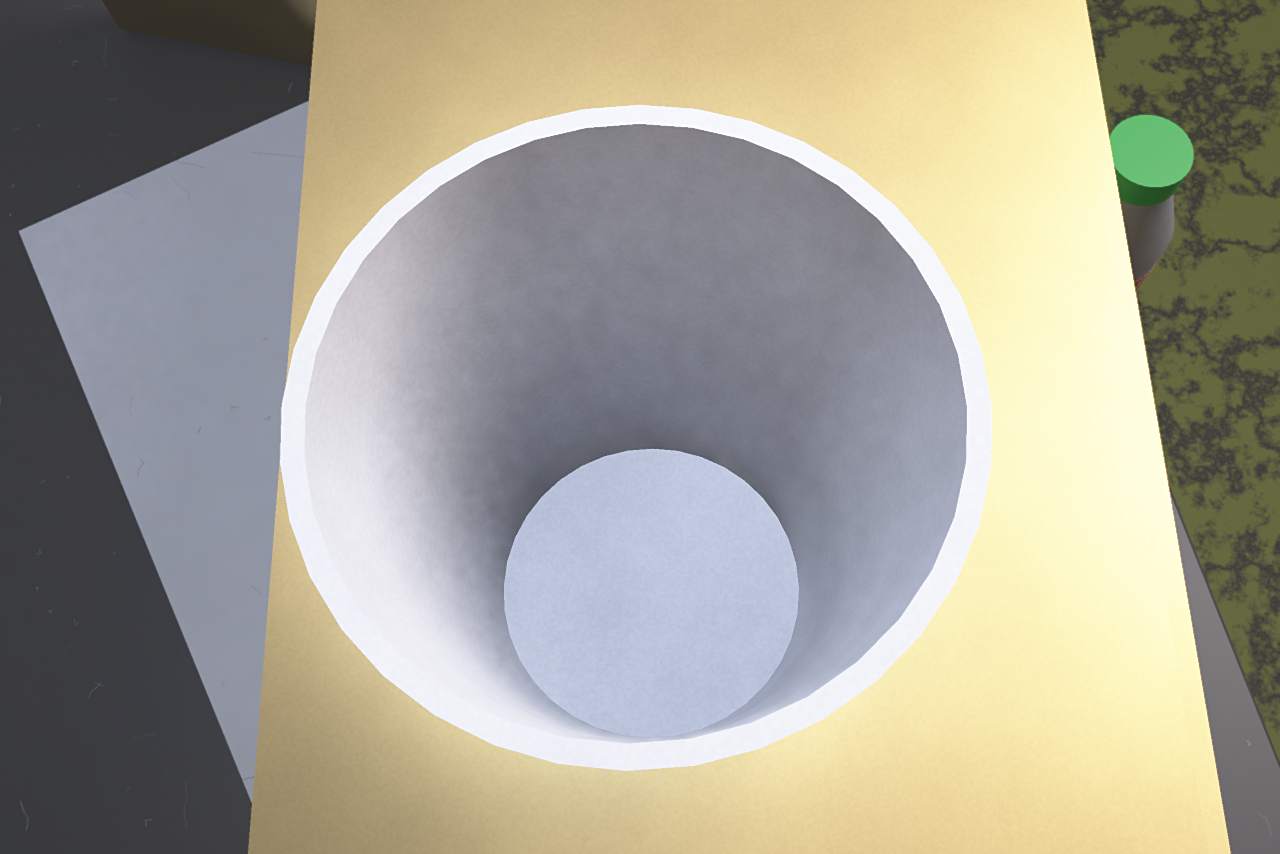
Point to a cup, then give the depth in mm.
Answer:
(636,437), 258 mm

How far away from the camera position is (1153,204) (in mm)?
481

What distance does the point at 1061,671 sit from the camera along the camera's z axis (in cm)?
24.9

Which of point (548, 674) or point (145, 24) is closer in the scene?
point (548, 674)

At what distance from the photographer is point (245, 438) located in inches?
23.93

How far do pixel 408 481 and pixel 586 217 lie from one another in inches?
1.90

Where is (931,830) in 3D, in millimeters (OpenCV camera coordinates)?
(52, 72, 239)

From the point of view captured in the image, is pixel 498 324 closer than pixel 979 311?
Yes

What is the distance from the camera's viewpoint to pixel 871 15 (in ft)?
0.992

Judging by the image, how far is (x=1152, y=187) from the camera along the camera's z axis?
0.470 m

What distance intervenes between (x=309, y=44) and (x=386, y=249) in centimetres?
52.5

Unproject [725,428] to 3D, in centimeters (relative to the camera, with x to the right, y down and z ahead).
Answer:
(1.6, 0.0, 24.8)

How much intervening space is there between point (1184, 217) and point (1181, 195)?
0.099 feet

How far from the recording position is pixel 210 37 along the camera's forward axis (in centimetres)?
67.6

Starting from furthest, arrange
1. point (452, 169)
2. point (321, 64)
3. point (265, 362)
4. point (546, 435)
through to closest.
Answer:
point (265, 362), point (321, 64), point (546, 435), point (452, 169)

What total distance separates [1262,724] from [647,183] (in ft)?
1.537

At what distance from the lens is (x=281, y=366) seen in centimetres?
62.0

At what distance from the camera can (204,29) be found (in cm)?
67.1
